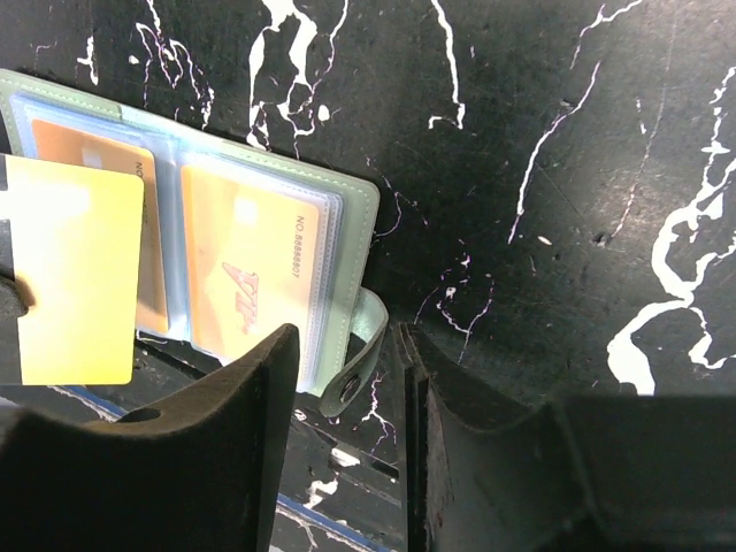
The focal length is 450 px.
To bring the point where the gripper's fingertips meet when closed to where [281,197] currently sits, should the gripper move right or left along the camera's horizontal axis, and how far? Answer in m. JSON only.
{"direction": "left", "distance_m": 0.021}

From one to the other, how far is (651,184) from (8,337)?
0.672 ft

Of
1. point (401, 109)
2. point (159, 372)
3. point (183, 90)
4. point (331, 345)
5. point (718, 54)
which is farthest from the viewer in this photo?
point (159, 372)

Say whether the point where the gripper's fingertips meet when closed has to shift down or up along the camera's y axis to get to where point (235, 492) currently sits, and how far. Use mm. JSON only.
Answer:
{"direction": "down", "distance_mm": 18}

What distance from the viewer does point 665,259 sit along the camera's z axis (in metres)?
0.13

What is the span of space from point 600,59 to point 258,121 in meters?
0.10

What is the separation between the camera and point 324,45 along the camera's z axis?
132 millimetres

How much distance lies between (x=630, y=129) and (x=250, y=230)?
0.12m

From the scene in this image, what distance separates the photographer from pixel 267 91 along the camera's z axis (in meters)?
0.14

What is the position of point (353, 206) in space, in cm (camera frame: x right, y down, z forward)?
(-0.5, -2.4, 15.0)

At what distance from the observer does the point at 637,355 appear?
14.8cm

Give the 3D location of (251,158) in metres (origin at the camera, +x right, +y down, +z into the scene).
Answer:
(-0.040, -0.042, 0.154)

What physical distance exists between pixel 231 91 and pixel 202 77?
0.037 ft

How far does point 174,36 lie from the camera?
0.15m

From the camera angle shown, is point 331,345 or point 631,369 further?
point 331,345

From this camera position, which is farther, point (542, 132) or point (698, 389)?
point (698, 389)

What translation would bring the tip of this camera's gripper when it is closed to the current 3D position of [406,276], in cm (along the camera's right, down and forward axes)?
(2.2, -1.8, 1.2)

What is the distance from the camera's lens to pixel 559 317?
150mm

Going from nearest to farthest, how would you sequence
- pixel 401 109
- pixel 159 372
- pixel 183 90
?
pixel 401 109 → pixel 183 90 → pixel 159 372

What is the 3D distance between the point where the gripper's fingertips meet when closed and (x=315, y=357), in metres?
0.04

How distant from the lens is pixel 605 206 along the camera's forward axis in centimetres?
12.9

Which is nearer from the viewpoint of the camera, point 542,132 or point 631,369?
point 542,132

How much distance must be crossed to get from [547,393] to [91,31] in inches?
8.14

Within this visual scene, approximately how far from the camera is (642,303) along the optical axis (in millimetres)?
139

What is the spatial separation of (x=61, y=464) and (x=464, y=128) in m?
0.12

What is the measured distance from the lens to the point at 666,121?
4.49 inches

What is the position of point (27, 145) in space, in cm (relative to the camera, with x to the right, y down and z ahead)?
(-13.7, -5.4, 17.9)
